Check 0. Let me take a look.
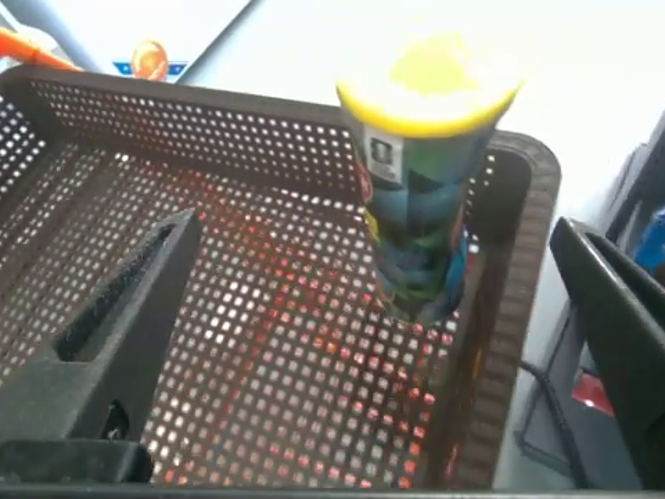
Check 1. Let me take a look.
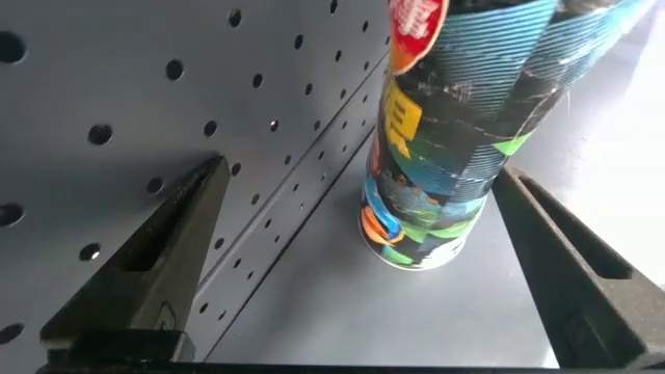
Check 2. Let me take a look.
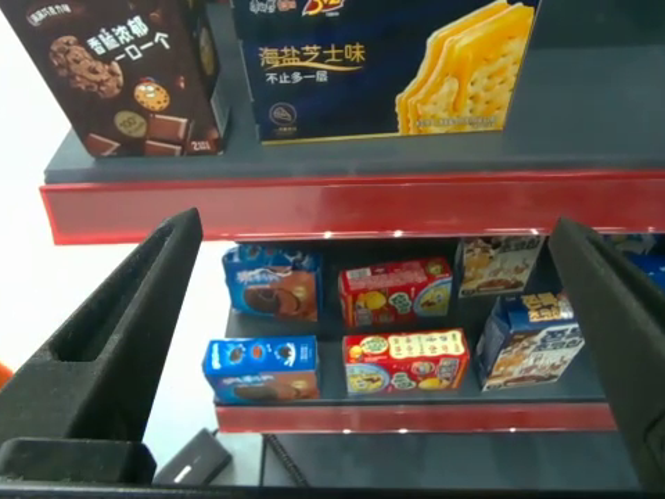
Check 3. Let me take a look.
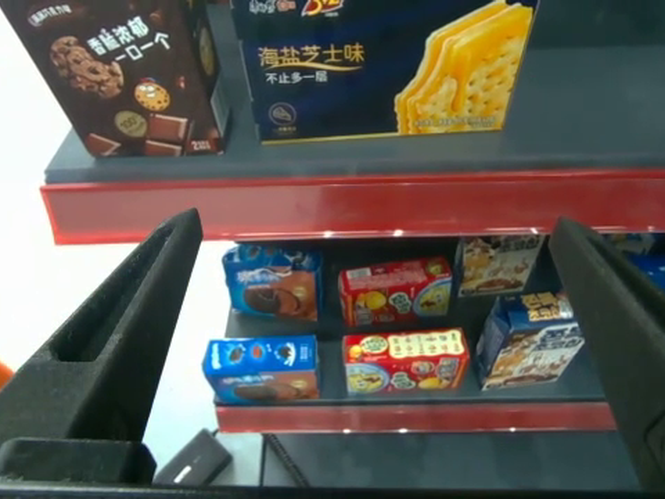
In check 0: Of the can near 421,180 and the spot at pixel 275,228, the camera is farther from the spot at pixel 275,228.
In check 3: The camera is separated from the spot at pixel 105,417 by 7.9 cm.
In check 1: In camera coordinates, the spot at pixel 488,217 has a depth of 22.0 cm.
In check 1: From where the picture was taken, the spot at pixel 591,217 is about 21.5 cm away.
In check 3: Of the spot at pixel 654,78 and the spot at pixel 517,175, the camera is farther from the spot at pixel 654,78.
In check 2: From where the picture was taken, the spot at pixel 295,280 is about 60.4 cm away.
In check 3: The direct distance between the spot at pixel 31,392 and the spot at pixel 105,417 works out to 1.2 cm.
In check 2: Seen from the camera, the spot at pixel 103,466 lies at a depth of 6.5 cm.
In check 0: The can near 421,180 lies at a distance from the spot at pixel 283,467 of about 24.1 cm.
